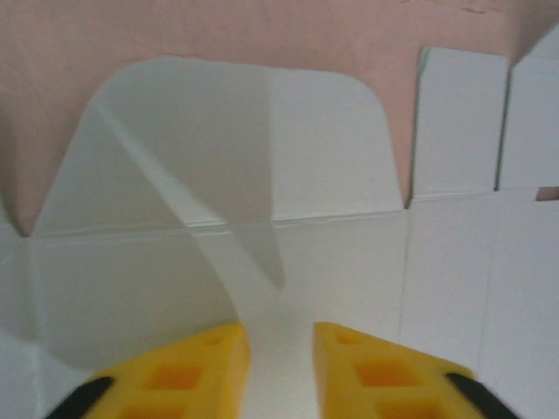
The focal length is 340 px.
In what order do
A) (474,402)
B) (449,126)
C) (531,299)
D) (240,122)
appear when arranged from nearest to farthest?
1. (474,402)
2. (240,122)
3. (449,126)
4. (531,299)

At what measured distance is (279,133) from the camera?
89mm

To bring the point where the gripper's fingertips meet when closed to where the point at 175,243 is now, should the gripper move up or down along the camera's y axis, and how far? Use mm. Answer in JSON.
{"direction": "up", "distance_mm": 27}

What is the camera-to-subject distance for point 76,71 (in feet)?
0.23

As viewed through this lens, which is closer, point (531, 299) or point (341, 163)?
point (341, 163)

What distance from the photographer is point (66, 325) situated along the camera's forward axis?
7.8 cm

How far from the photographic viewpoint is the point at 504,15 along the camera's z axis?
10.9cm

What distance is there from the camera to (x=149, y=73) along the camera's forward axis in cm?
7.6

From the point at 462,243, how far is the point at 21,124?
0.13 metres

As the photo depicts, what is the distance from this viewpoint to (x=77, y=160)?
0.07 meters

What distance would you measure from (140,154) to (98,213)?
16mm

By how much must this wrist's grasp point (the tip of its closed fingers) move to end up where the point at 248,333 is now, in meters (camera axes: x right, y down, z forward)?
(-0.008, -0.001, 0.003)

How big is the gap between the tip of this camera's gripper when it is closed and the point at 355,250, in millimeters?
35

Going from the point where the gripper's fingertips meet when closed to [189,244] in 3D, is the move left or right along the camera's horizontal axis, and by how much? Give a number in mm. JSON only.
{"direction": "left", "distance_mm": 22}

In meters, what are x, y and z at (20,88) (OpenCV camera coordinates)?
(-0.051, -0.024, 0.068)

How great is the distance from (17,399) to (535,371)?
7.46 inches

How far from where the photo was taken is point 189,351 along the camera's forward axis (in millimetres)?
73

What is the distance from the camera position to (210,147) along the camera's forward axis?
83mm

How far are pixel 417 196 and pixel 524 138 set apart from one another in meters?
0.05

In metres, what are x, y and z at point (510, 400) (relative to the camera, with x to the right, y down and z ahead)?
(0.102, 0.082, 0.146)

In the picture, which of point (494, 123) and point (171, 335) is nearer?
point (171, 335)

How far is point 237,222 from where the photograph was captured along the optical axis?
0.09m

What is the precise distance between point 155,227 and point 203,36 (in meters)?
0.05

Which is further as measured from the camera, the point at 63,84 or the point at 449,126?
the point at 449,126

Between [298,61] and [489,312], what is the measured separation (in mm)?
118

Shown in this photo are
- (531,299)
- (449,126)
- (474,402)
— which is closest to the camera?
(474,402)

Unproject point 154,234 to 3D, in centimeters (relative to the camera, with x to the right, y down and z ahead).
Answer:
(-2.9, 0.6, 8.2)
